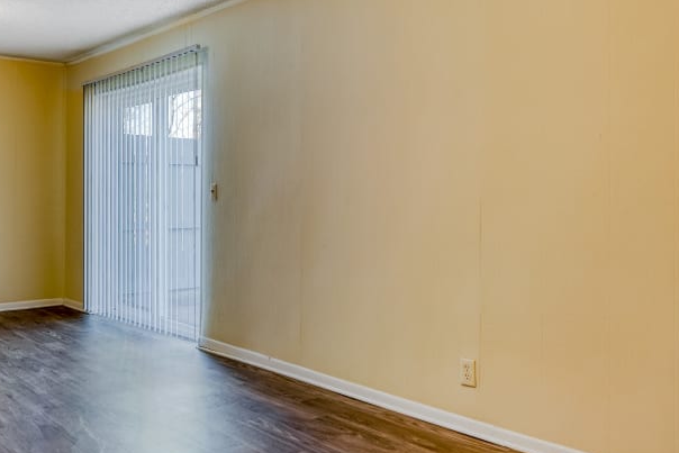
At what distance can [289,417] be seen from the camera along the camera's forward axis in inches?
131

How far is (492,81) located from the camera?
3043 mm

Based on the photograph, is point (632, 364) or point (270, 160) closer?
point (632, 364)

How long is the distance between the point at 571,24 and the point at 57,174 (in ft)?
17.4

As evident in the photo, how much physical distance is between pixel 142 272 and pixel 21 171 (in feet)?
6.47

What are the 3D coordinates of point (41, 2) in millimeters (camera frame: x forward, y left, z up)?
(4287, 2065, 1548)

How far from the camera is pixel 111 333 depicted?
17.0 ft

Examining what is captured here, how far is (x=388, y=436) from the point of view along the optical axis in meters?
3.13

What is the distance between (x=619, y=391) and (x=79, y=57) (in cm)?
546

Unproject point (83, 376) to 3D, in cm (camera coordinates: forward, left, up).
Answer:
(395, 156, -91)

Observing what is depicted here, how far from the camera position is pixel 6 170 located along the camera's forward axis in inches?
240

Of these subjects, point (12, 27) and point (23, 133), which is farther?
point (23, 133)

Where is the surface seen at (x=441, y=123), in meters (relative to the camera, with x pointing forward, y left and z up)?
(3.25, -0.48, 0.50)

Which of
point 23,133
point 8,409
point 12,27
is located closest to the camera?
point 8,409

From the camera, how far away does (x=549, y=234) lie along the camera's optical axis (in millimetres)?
2895

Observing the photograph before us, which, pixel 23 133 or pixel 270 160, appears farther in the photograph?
pixel 23 133

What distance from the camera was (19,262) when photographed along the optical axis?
624 cm

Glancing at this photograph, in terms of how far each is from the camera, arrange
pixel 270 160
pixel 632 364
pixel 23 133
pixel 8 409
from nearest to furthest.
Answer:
pixel 632 364 → pixel 8 409 → pixel 270 160 → pixel 23 133

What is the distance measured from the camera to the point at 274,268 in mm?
4176

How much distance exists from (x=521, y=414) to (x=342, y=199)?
1.41m

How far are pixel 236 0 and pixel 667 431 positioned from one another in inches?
135

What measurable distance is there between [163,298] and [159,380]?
52.7 inches

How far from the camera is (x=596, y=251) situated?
9.06 ft
